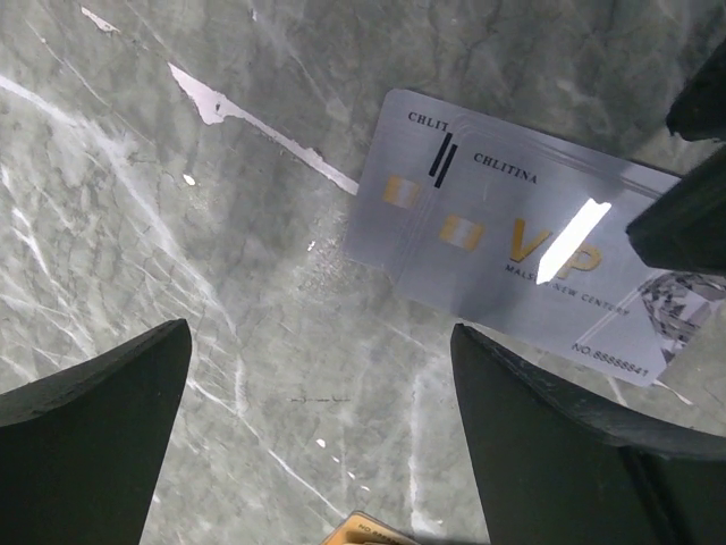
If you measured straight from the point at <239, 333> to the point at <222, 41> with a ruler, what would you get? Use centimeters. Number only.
9.9
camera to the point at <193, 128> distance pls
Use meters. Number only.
0.148
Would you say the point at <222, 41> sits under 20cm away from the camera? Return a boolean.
True
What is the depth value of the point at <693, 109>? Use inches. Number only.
4.6
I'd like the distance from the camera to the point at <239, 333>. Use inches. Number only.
7.1
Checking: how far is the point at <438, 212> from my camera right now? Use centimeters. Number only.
14.7
